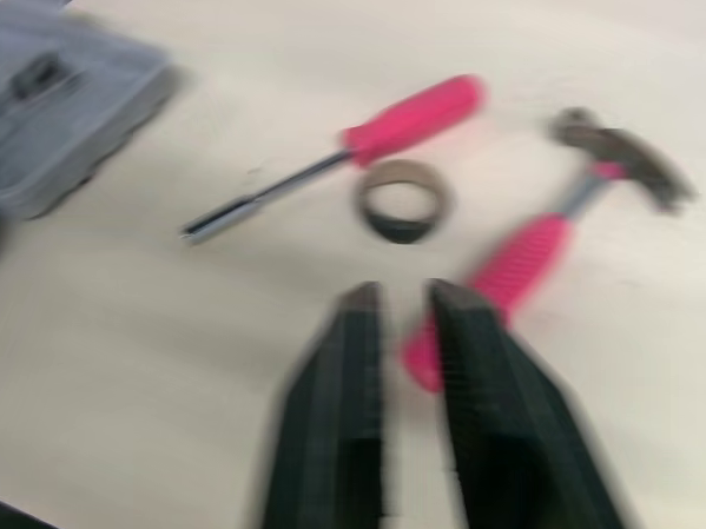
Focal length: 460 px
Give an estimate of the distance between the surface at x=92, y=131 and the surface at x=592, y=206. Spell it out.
Twenty-three centimetres
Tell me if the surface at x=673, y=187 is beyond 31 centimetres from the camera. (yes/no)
No
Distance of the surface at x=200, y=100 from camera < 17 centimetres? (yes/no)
No
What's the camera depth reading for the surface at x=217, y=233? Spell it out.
Twenty centimetres
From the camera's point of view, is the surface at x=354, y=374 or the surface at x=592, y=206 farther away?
The surface at x=592, y=206
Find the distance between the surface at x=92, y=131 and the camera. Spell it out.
Twenty-one centimetres
